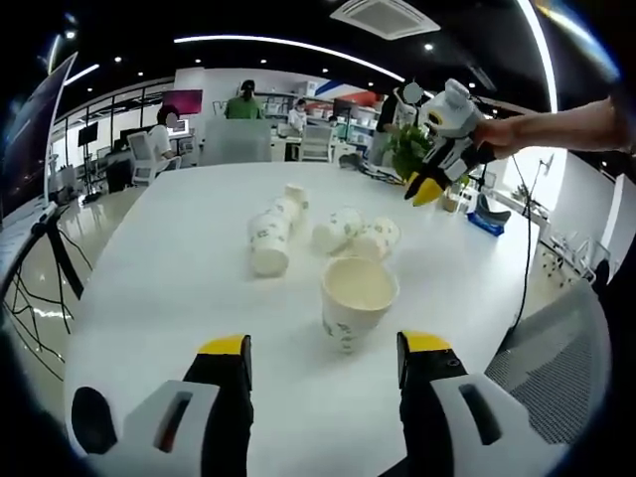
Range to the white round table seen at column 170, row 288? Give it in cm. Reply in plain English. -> The camera is 24.4 cm from the white round table seen at column 170, row 288.
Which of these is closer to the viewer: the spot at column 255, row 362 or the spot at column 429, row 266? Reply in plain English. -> The closer one is the spot at column 255, row 362.
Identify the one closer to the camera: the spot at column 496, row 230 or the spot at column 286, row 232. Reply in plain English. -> Should be the spot at column 286, row 232.
